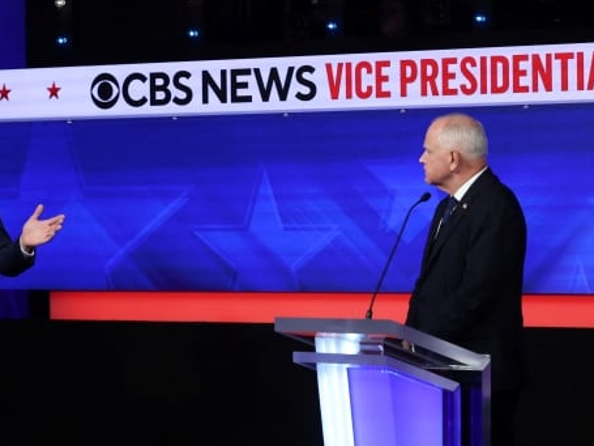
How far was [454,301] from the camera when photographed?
712 centimetres

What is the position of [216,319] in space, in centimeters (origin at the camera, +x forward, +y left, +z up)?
(1062, 31, -38)

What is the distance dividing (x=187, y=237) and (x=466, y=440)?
4.52 meters

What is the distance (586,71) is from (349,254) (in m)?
1.23

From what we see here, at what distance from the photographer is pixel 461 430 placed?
20.2 feet

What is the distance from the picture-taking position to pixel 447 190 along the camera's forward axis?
7.56 metres

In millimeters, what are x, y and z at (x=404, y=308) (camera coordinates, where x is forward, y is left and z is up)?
(10052, -393, -312)

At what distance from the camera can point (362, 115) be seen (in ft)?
33.6

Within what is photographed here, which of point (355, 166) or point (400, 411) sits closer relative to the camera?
point (400, 411)

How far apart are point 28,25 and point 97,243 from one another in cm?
118

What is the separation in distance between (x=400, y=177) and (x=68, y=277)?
1476 millimetres

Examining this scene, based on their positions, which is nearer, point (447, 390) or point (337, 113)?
point (447, 390)

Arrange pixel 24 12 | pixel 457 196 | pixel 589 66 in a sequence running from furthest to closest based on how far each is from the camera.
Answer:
pixel 24 12 → pixel 589 66 → pixel 457 196

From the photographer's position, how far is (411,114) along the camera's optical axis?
33.3ft

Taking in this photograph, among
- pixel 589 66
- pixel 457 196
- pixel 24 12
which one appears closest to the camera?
pixel 457 196

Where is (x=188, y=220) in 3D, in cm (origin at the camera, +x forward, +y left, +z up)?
(1061, 42, 1)

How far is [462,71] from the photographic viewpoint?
32.5 ft

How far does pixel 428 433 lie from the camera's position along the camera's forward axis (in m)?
6.14

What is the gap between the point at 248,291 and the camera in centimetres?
1046

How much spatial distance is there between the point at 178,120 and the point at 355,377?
4631 mm

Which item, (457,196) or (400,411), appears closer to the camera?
(400,411)

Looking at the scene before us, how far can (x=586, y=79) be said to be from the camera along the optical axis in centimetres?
961

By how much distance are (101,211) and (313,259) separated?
951 millimetres
